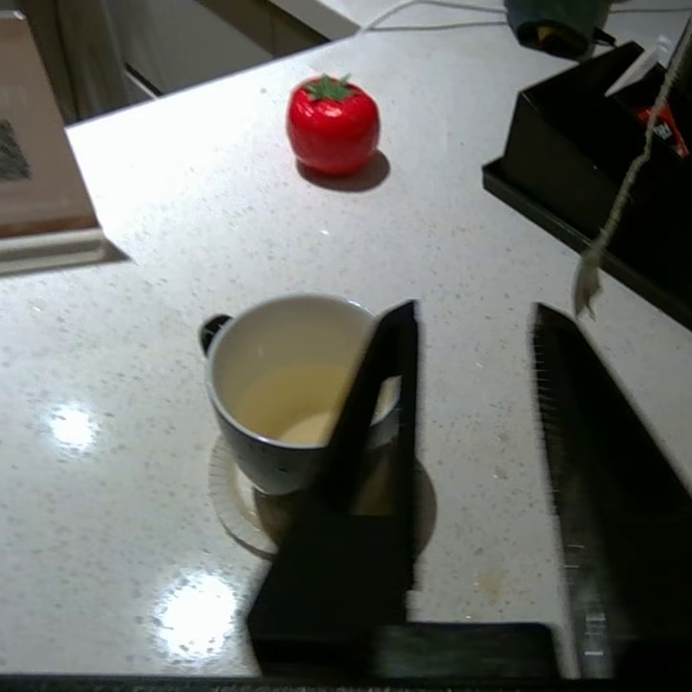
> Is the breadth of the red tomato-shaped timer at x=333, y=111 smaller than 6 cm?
No.
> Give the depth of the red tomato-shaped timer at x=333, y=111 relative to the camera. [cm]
48.5
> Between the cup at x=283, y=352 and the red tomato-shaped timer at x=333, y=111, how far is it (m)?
0.245
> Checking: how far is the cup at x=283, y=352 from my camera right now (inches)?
12.9
